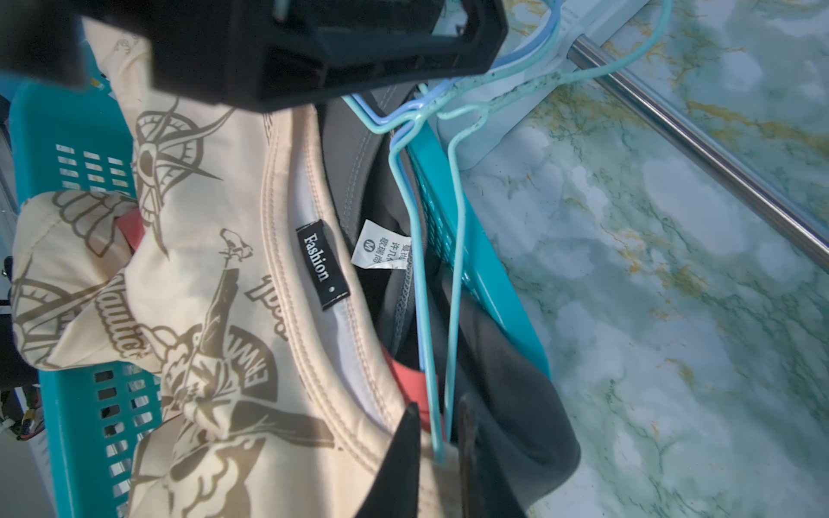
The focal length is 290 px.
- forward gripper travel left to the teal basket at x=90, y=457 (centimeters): 3
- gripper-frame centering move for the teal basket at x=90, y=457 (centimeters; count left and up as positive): (19, -8)
